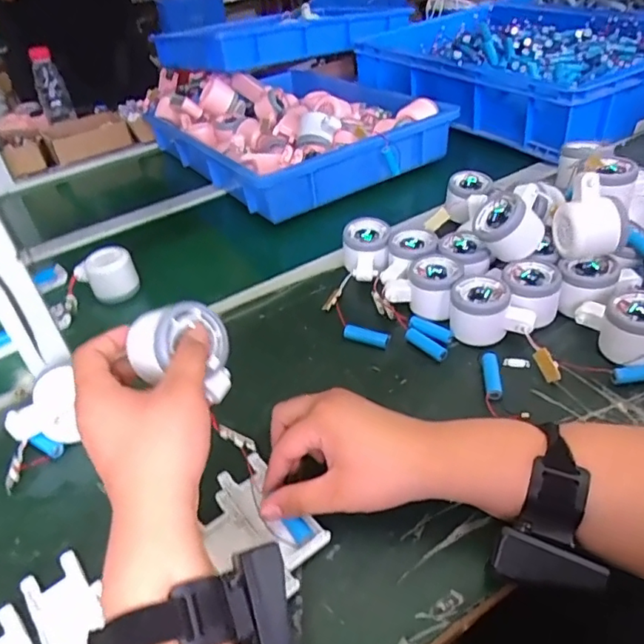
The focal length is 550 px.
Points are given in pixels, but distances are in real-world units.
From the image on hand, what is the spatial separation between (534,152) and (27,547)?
83.9cm

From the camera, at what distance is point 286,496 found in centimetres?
40.5

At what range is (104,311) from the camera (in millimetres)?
714

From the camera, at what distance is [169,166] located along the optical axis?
45.70 inches

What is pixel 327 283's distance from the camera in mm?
662

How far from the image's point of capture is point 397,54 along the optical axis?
105.3 centimetres

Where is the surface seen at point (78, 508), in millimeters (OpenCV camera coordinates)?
(-203, 156, 456)

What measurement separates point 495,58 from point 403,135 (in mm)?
251

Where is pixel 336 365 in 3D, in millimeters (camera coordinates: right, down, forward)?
(15, 44, 562)

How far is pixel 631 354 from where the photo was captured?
492 mm

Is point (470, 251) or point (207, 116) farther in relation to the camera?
point (207, 116)

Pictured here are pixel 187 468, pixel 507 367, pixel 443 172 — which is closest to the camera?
pixel 187 468

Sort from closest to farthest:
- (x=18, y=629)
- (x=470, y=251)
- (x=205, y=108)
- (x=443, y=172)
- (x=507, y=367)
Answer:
1. (x=18, y=629)
2. (x=507, y=367)
3. (x=470, y=251)
4. (x=443, y=172)
5. (x=205, y=108)

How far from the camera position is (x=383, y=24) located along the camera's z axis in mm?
1210

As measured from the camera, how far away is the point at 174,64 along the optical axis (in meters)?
1.197

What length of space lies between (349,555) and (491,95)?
30.36 inches

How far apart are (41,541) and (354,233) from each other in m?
0.450

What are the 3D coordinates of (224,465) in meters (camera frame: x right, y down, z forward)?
(-0.083, 0.123, 0.466)

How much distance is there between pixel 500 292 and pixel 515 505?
24.1 cm

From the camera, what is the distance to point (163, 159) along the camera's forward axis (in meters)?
1.147

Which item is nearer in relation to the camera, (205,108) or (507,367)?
(507,367)

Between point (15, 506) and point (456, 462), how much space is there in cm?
37.4

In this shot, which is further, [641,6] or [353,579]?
[641,6]
